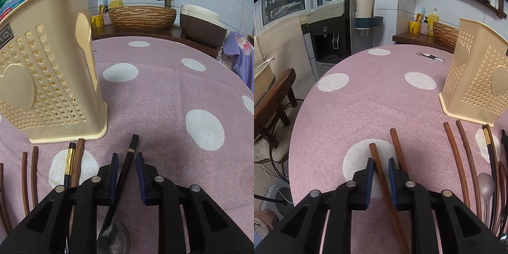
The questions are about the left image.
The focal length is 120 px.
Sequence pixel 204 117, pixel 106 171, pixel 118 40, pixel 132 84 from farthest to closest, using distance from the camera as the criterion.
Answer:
pixel 118 40 > pixel 132 84 > pixel 204 117 > pixel 106 171

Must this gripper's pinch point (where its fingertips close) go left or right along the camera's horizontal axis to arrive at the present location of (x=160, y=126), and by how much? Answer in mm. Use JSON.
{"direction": "right", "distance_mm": 42}

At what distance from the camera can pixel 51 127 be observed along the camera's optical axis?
0.120m

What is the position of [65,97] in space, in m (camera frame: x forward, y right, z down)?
(0.087, -0.050, -0.024)

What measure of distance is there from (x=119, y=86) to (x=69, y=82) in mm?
132

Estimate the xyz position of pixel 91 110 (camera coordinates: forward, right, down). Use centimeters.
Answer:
(11.0, -3.3, -1.6)

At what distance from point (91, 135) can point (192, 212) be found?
0.429ft

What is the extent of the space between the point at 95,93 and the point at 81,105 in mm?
20

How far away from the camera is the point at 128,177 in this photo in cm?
11.8

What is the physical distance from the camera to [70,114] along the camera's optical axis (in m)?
0.107

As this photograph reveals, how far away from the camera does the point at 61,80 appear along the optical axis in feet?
0.237

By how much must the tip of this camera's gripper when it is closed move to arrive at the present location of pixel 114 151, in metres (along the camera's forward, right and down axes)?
(0.006, -0.015, -0.008)

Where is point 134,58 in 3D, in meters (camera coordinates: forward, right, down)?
(0.259, 0.018, -0.168)

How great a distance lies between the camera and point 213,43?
327mm

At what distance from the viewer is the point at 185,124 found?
0.487ft

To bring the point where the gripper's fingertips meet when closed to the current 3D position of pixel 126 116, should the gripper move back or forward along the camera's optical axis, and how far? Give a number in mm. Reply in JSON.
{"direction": "forward", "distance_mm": 32}

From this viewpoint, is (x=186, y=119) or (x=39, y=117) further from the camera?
(x=186, y=119)

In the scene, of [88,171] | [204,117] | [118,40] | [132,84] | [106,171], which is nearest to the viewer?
[106,171]

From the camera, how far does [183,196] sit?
0.063m

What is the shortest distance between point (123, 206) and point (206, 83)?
0.255 meters

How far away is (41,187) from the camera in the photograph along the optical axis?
0.110 meters

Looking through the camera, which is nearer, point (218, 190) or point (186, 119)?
point (218, 190)

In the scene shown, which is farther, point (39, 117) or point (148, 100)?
point (148, 100)

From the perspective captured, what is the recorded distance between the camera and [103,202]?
6.4cm

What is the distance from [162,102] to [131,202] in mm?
140

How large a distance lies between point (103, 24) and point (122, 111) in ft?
2.834

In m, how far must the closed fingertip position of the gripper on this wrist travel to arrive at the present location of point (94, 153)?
0.039
